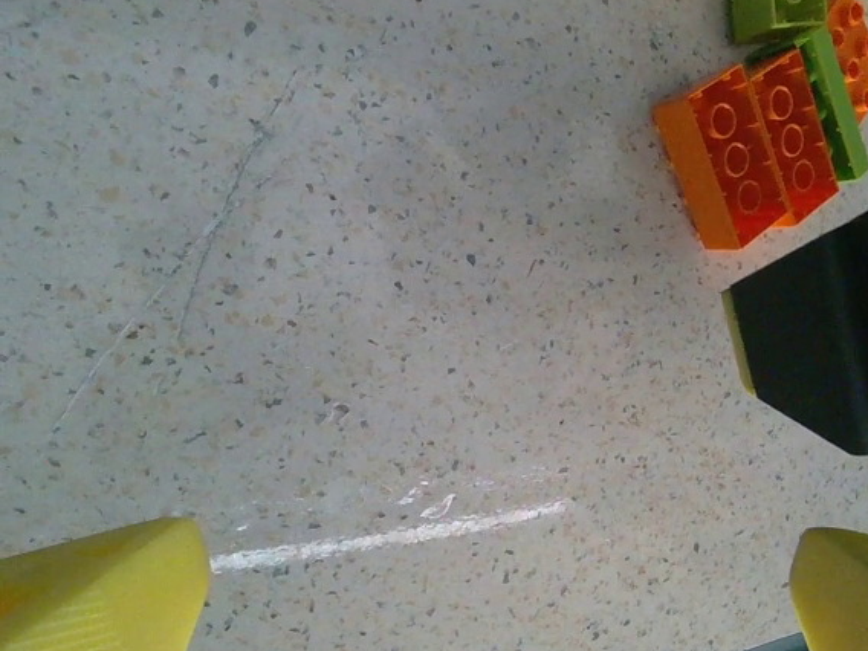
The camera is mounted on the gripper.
is the small orange plastic brick at (711,127) narrow enough for a gripper opening of 0.018 m? True or false? -> False
Getting the small orange plastic brick at (711,127) to the orange lego at (867,74) means moving it which way on screen, right or left? -> right
To put the green brick at (775,5) at the small orange plastic brick at (711,127), which way in the frame must it move? Answer with up or down. -> down
Which direction must the green brick at (775,5) be moved, horizontally, to be centred in the photograph? -> left
